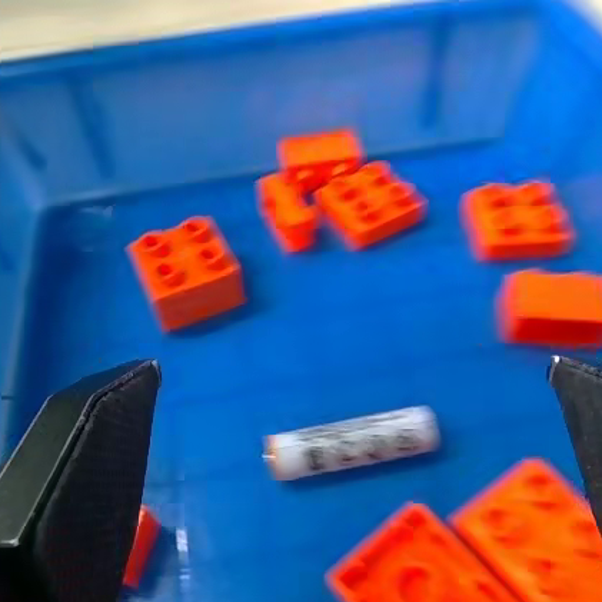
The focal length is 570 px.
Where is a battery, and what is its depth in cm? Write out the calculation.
Position in the image: (351, 442)
Edge pixels: (266, 460), (438, 426)
Apparent span = √((438 - 266)² + (460 - 426)²) = 175 px
Real span ≈ 5.2 cm
Depth = focal length · real span / apparent span = 570 · 5.2 / 175 = 16.9 cm
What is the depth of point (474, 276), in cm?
21.1
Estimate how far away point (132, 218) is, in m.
0.244
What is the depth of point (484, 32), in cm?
22.9
